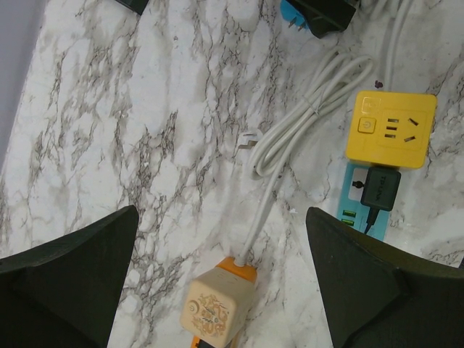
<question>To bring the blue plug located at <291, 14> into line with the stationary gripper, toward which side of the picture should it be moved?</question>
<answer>left</answer>
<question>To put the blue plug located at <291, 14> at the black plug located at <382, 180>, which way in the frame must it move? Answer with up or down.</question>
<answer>down</answer>
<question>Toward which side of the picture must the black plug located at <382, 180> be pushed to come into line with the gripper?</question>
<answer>left</answer>
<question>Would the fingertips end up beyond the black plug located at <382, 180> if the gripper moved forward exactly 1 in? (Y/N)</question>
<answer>N</answer>
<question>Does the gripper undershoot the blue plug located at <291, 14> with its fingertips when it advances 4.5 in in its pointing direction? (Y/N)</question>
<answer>Y</answer>
